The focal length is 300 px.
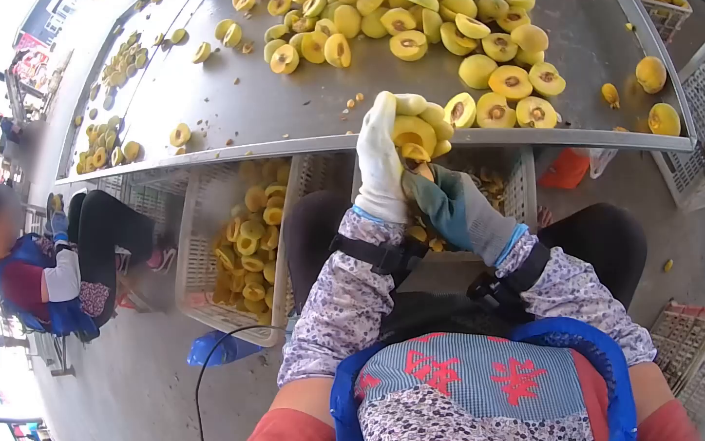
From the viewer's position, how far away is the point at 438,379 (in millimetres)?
214

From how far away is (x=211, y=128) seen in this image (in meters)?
0.566

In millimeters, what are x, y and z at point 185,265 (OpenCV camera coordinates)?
(-450, 128, 713)

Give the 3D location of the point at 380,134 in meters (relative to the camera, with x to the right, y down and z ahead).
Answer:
(0.027, -0.083, 0.281)

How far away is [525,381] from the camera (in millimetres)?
194

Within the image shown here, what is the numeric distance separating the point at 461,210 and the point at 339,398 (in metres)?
0.214

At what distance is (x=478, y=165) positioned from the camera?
0.719 meters

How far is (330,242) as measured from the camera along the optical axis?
343mm

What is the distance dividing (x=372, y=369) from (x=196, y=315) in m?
0.586

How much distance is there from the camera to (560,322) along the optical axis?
245mm

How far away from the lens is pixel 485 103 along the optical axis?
1.175 feet

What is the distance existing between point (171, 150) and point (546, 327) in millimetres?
774

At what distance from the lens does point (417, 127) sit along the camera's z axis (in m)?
0.294

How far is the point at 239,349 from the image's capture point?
0.755 meters

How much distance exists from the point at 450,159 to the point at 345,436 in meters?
0.663

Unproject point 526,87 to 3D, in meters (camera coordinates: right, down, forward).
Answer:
(0.248, -0.188, 0.346)
